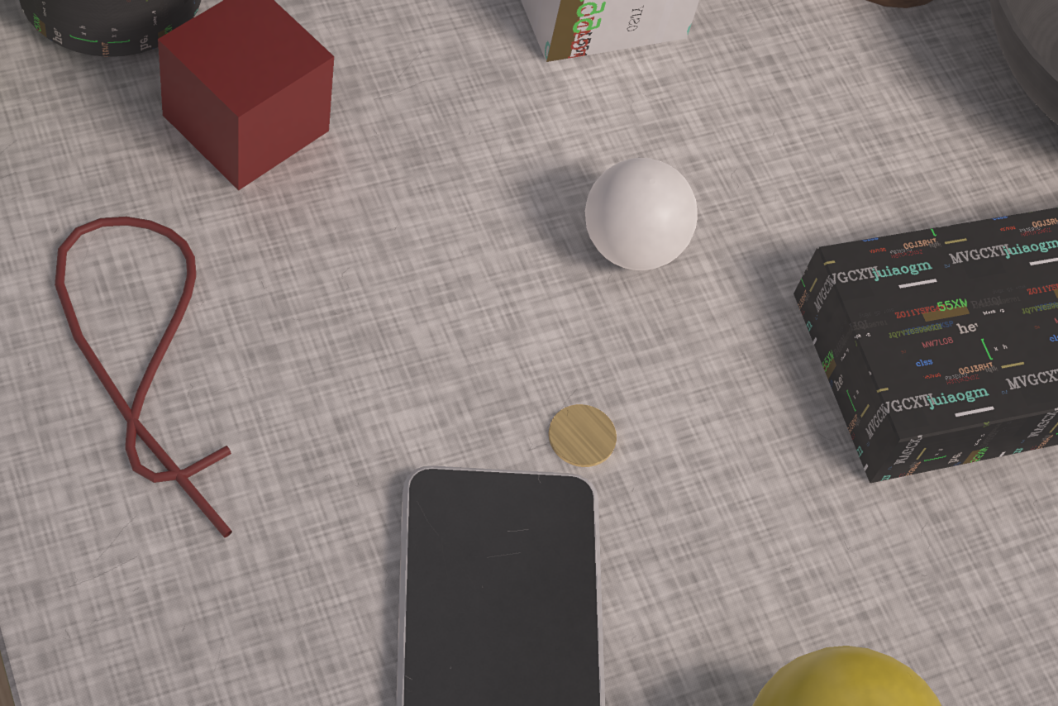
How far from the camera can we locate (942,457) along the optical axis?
0.65 m

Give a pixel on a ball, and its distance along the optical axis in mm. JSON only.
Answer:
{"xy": [640, 213], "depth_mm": 653}

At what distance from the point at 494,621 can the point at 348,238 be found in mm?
166

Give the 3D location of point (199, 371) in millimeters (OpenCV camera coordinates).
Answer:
(-119, 7, 638)

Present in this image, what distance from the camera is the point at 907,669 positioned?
22.01 inches

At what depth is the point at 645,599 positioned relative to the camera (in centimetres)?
61.8

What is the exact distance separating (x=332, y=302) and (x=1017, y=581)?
0.891 feet

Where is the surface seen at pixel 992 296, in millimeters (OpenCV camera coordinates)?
(174, -21, 662)

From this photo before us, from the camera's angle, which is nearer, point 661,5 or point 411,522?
point 411,522

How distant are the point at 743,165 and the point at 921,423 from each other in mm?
146

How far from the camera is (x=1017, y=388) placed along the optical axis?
0.64 metres

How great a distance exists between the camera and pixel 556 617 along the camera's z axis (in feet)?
1.97

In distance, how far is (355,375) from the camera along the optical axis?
646 mm

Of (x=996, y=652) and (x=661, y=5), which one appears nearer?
(x=996, y=652)

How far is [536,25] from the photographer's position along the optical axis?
28.90 inches

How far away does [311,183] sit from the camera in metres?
0.69

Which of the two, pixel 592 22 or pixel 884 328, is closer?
pixel 884 328

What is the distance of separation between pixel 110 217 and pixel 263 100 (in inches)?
2.93
